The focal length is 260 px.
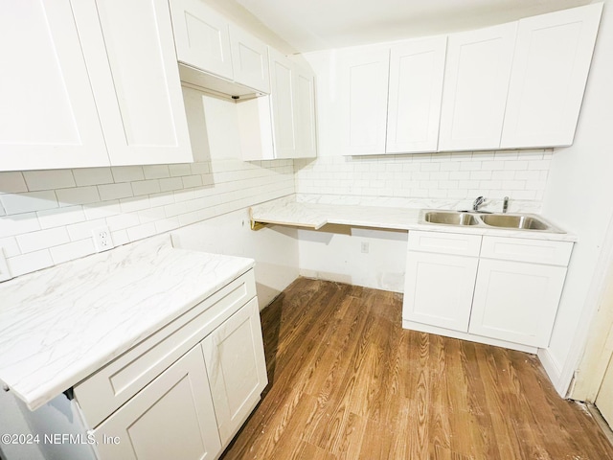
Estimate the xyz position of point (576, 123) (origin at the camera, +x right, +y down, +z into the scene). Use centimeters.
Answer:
(170, -67, 163)

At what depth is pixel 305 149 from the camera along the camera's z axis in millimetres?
2395

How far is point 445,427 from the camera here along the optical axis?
1384 millimetres

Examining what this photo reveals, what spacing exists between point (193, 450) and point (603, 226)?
86.3 inches

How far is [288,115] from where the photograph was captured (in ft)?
6.81

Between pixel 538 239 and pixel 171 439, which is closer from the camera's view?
pixel 171 439

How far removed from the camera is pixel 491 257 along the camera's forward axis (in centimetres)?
176

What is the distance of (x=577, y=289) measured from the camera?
150 centimetres

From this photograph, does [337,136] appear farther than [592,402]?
Yes

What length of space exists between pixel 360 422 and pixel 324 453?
0.26 metres

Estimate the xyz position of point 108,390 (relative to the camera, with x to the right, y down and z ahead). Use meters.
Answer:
(-0.58, 0.47, 0.76)

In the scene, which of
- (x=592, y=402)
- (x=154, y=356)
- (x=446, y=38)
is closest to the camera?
(x=154, y=356)

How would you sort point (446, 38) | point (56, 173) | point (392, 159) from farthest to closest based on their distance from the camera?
point (392, 159)
point (446, 38)
point (56, 173)

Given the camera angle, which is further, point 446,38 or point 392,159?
point 392,159

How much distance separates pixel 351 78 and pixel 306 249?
1818 millimetres

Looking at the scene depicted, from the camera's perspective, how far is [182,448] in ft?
3.30

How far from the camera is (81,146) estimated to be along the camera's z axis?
90 cm

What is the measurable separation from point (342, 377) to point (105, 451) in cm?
132

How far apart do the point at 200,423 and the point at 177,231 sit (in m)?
1.01

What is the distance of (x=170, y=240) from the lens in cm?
154

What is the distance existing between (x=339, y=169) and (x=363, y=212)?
58 cm

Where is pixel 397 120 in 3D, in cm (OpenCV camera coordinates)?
(73, -88, 206)

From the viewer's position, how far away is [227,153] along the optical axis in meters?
1.94
